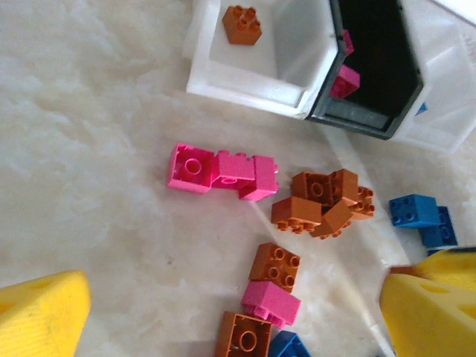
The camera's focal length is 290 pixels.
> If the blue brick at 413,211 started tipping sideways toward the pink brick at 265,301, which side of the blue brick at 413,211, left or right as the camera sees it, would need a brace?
left
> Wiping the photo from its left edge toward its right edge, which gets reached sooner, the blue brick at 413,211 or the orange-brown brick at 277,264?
the orange-brown brick
